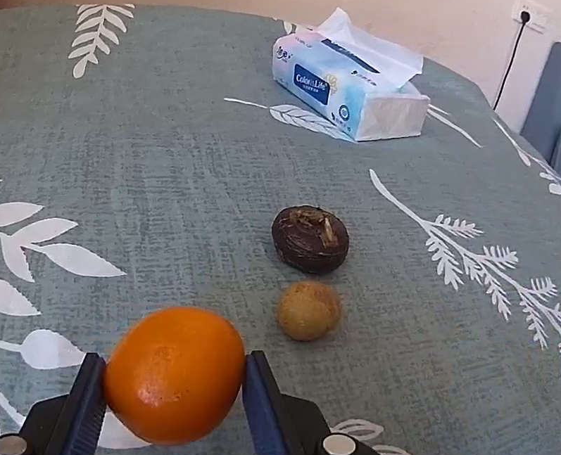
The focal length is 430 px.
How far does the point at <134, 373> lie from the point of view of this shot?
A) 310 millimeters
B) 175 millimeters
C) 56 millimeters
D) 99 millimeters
D
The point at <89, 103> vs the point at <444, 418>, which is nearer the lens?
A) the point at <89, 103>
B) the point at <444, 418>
B
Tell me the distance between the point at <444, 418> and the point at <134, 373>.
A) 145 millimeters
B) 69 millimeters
A
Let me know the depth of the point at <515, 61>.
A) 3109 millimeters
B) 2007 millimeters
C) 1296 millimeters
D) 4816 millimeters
C
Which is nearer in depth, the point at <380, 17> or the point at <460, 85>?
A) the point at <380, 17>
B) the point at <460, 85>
B
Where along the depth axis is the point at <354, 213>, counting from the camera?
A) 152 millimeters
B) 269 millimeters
B
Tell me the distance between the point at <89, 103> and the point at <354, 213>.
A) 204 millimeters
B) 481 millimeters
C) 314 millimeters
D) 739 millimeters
A
